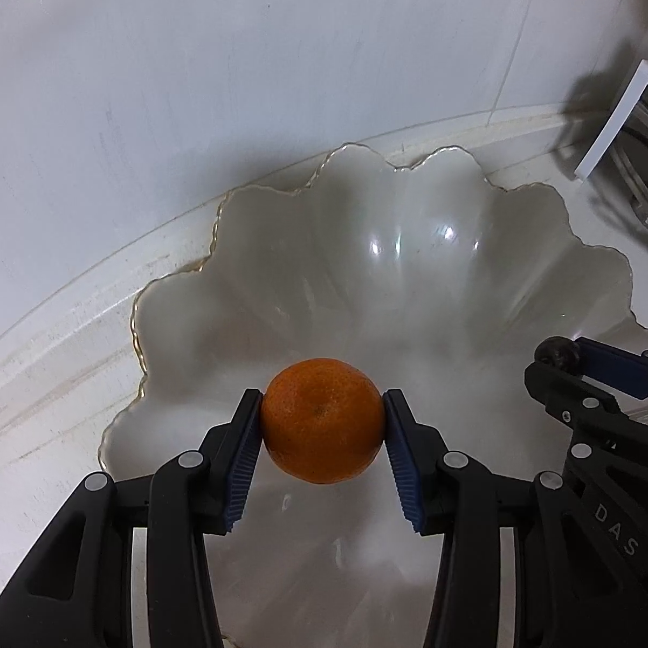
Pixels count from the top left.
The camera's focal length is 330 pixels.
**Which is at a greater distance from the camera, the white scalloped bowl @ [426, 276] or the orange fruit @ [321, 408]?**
white scalloped bowl

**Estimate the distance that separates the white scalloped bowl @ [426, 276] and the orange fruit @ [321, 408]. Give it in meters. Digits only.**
0.122

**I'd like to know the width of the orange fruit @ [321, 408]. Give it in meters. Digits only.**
0.040

